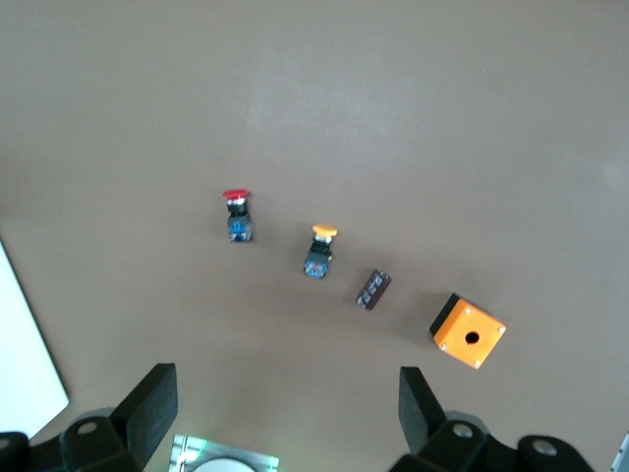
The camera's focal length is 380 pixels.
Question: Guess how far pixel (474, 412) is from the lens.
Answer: about 65.8 centimetres

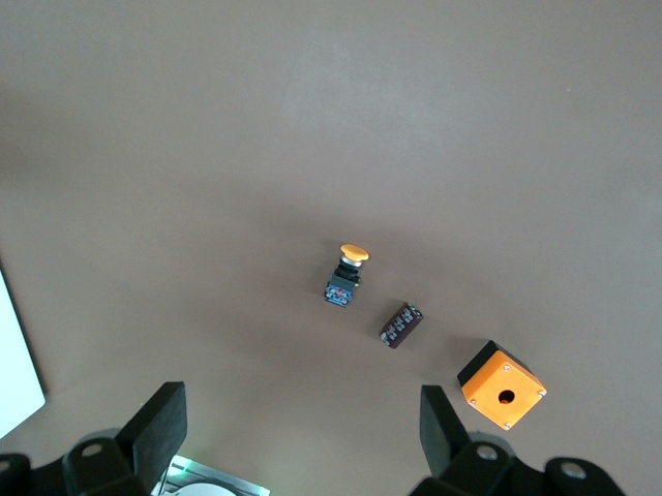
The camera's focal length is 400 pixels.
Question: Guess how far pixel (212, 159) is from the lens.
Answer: about 53.9 centimetres

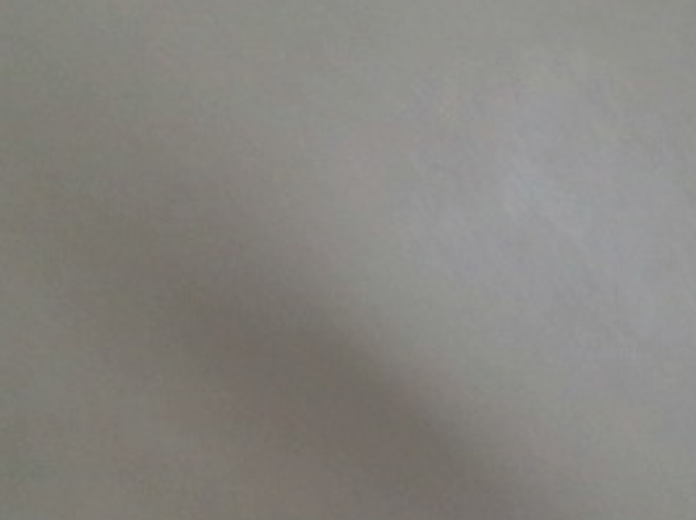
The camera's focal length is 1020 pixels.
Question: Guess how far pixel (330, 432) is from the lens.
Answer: about 49.5 centimetres

